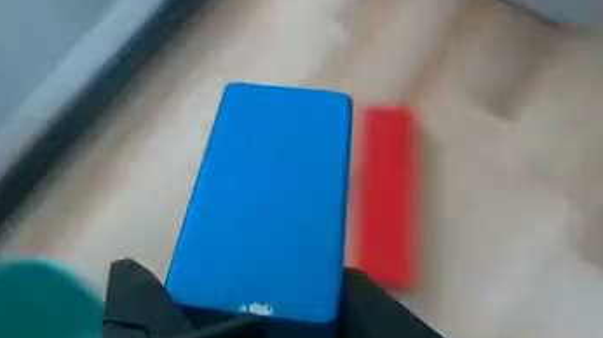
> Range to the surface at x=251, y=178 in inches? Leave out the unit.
4.2
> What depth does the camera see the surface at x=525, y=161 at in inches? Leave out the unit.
11.2
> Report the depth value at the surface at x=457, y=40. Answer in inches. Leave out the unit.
12.5
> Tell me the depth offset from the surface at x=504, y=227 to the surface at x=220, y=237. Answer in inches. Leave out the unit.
-6.9
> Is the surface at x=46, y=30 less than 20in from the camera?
no
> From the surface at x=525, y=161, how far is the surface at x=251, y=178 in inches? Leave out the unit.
8.4
